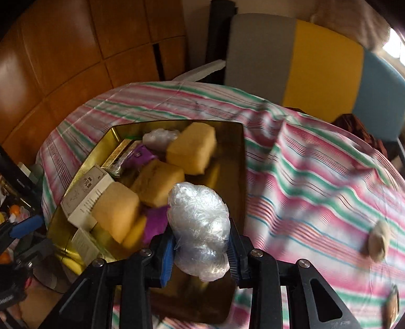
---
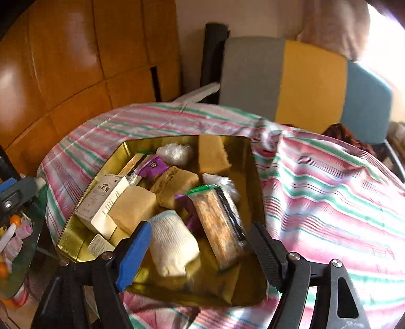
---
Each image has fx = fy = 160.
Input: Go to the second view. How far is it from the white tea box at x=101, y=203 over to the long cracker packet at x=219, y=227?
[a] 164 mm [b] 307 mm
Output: a
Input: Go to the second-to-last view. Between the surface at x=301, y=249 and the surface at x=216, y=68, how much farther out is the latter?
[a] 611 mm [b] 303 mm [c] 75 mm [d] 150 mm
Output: a
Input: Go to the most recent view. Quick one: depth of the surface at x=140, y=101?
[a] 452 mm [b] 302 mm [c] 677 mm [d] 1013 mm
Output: d
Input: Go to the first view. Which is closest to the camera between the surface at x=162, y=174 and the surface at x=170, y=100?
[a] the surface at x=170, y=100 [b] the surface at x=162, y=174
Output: b
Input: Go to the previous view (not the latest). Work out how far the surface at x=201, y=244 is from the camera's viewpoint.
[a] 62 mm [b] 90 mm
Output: b
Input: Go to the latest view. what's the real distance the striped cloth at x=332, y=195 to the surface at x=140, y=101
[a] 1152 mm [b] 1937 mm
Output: a
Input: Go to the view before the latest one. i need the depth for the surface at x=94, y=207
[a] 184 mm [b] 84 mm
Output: a
